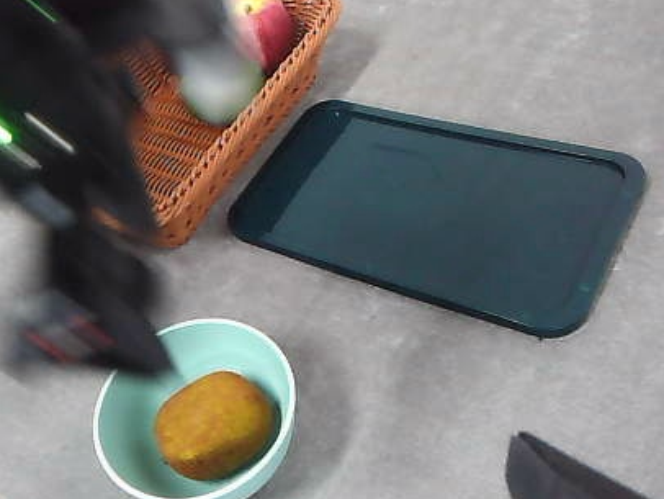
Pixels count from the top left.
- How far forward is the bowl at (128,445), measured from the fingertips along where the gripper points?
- 10.7 inches
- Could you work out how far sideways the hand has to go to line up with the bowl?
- 2.6 inches left
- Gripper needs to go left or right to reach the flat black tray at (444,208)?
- Right
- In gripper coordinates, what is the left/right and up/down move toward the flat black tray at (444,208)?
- 5.9 inches right and 2.8 inches down
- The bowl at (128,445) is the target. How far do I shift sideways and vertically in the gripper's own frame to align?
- 2.6 inches left and 7.1 inches down
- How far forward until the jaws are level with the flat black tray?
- 16.2 inches
